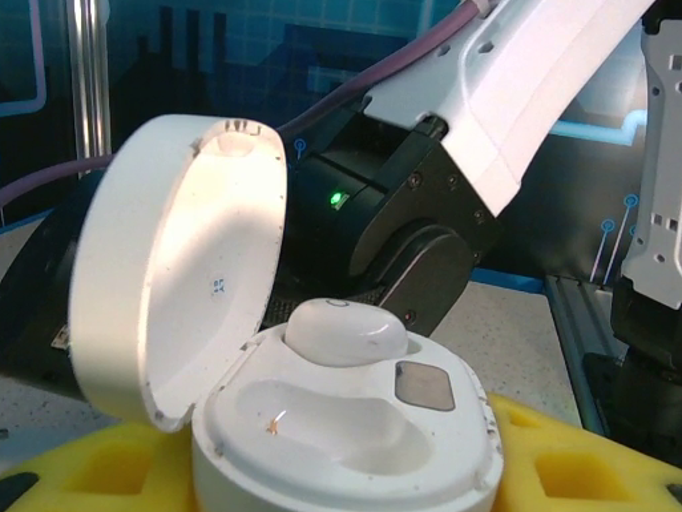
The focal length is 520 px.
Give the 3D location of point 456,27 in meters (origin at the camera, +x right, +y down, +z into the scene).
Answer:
(0.046, -0.091, 0.201)

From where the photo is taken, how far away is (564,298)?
0.676 metres

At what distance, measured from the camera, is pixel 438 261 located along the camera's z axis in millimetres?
176

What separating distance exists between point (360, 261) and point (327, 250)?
0.015 m

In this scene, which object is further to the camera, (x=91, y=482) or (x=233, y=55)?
(x=233, y=55)

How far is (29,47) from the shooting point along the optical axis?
2.277 feet

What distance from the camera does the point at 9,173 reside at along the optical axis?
710 mm

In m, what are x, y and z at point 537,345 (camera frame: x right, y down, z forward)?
(0.213, 0.096, 0.562)

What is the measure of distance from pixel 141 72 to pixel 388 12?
389 mm

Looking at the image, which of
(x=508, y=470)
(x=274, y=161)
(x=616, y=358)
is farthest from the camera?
(x=616, y=358)

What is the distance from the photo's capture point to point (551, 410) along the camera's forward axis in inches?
18.13

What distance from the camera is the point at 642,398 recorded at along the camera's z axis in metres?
0.420

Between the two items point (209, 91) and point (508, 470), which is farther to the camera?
point (209, 91)

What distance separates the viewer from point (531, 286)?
736 mm

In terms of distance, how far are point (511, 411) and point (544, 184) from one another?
2.242ft

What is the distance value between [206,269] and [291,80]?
2.323 ft

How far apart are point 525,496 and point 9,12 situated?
82.2cm

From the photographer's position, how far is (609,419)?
44.6 centimetres

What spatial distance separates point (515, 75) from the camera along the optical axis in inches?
7.51

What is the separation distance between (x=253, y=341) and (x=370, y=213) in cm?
10.0

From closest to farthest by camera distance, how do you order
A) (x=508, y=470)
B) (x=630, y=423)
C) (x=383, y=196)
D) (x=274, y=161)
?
(x=508, y=470)
(x=274, y=161)
(x=383, y=196)
(x=630, y=423)

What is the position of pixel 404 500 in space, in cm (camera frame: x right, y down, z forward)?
(0.6, 2.4, 5.1)
